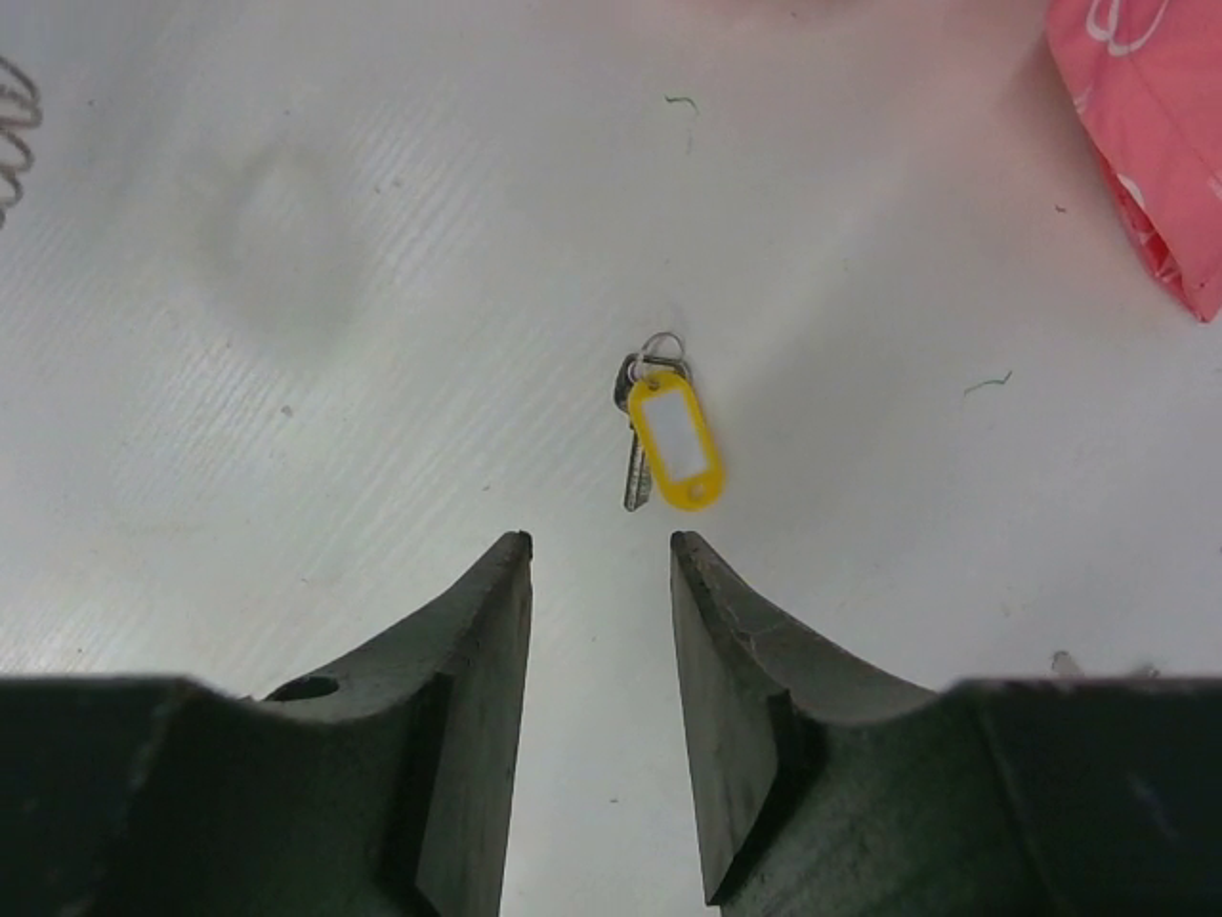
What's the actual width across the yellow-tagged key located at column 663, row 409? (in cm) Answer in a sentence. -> From the image, the width of the yellow-tagged key located at column 663, row 409 is estimated at 2.2 centimetres.
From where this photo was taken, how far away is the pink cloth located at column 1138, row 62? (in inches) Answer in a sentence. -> The range from the camera to the pink cloth located at column 1138, row 62 is 7.3 inches.
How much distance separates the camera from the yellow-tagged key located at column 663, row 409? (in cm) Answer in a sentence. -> Seen from the camera, the yellow-tagged key located at column 663, row 409 lies at a depth of 24.4 centimetres.
